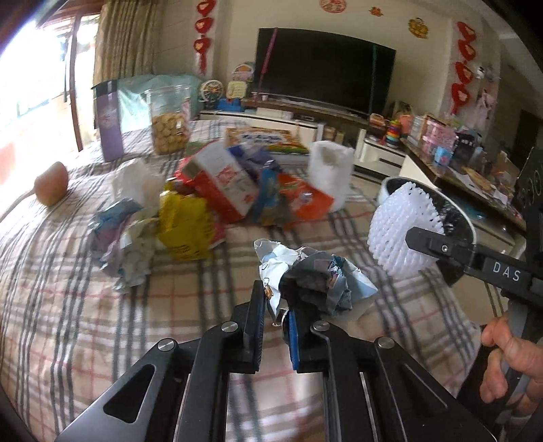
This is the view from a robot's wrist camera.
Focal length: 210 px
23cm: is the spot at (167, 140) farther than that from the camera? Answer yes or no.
Yes.
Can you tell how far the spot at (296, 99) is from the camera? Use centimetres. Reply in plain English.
The spot at (296, 99) sits 155.7cm from the camera.
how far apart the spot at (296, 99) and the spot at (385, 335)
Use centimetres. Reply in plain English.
The distance from the spot at (296, 99) to the spot at (385, 335) is 188.8cm.
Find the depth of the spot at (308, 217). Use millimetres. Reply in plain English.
From the lens, the spot at (308, 217) is about 205mm away.
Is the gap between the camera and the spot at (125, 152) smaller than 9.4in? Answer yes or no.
No.
